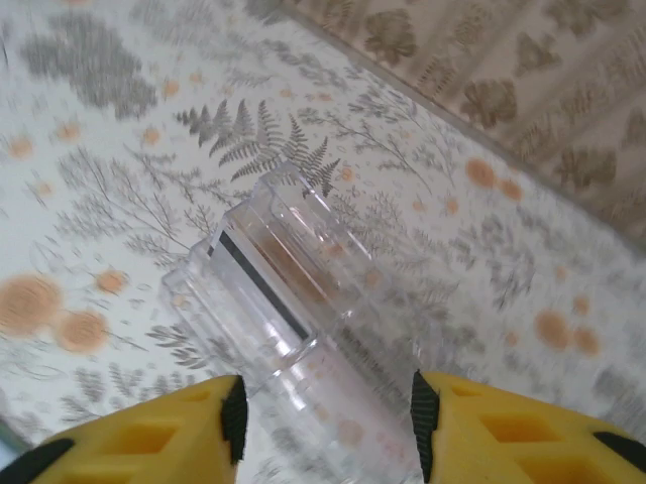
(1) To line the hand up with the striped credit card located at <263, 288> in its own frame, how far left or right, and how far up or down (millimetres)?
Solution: It's 39 mm left and 60 mm down in the gripper's frame.
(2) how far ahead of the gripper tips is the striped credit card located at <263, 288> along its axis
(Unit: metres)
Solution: Still 0.143 m.
